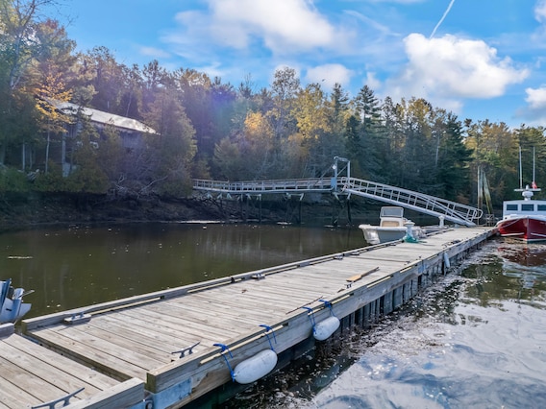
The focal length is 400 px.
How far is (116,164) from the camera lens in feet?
110

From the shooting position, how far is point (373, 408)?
15.1ft

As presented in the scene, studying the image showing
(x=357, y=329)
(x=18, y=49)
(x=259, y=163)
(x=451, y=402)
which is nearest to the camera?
(x=451, y=402)

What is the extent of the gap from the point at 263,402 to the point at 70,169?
104 ft

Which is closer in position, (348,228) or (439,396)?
(439,396)

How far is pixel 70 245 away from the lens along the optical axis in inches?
661

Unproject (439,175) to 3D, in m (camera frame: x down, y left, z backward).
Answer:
(-3.85, -21.82, -52.84)

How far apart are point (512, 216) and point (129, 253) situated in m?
21.4

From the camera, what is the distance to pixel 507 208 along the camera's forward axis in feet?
84.7

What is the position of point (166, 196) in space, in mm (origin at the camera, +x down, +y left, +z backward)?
(-754, 9731, -36720)

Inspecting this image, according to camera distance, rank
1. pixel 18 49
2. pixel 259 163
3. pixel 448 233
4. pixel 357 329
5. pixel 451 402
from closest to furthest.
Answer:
pixel 451 402 < pixel 357 329 < pixel 448 233 < pixel 18 49 < pixel 259 163

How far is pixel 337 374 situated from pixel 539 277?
10.1 metres

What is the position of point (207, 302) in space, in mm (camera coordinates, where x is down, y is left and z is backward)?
(1544, 1033, -6295)

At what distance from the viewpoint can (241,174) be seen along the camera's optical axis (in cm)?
4284

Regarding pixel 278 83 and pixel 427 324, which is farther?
pixel 278 83

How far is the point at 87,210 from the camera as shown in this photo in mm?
31143

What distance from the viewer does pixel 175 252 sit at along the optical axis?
621 inches

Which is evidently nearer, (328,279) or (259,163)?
(328,279)

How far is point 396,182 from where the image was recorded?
53.3 metres

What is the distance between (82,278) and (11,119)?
2244 centimetres

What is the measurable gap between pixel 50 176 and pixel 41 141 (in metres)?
2.98

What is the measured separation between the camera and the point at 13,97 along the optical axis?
89.8 feet

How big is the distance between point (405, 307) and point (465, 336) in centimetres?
206
